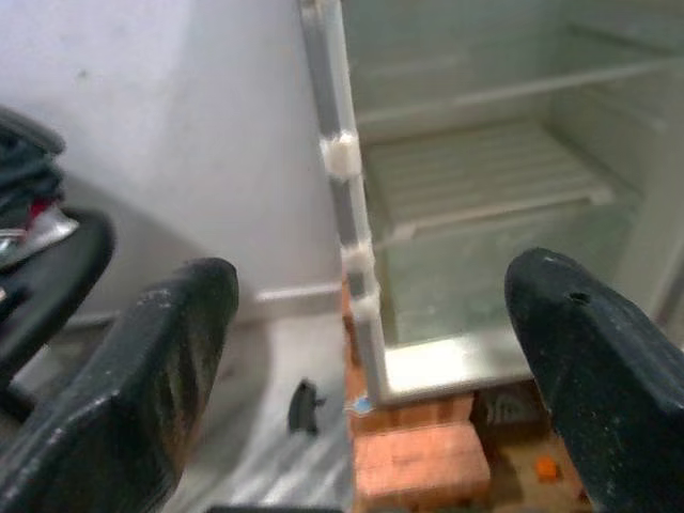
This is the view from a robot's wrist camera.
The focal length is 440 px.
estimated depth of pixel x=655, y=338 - 6.3 cm
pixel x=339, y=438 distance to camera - 87.9 cm
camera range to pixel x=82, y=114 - 83.6 cm
